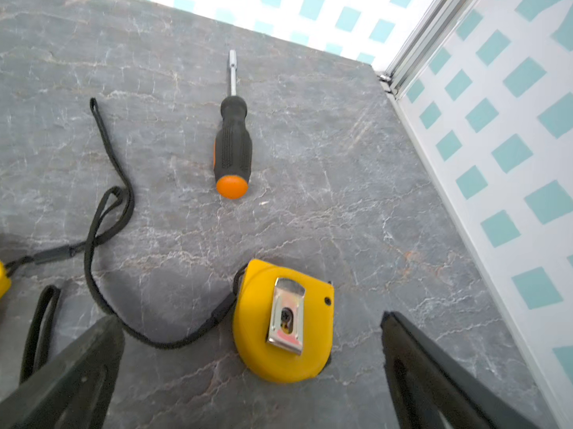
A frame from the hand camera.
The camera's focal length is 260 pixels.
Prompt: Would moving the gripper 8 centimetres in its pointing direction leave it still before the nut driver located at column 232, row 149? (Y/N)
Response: Y

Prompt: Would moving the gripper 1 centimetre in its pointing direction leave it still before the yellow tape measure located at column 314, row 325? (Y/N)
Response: Y

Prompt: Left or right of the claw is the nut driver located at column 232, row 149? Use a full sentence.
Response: The lateral correction needed for the nut driver located at column 232, row 149 is to the left.

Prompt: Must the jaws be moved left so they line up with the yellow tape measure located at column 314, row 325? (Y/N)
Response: N

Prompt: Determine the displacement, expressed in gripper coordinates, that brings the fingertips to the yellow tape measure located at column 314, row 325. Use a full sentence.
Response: Go 3.5 centimetres to the right, 4.1 centimetres down and 3.6 centimetres forward.

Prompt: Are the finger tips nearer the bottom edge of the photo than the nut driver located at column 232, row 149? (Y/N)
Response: Y.

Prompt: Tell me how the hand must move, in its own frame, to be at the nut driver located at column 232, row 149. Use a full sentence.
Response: Move 1.4 centimetres to the left, 2.4 centimetres up and 12.0 centimetres forward.

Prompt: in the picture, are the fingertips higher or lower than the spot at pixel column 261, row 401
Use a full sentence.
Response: In the picture, the fingertips appear higher than the spot at pixel column 261, row 401.

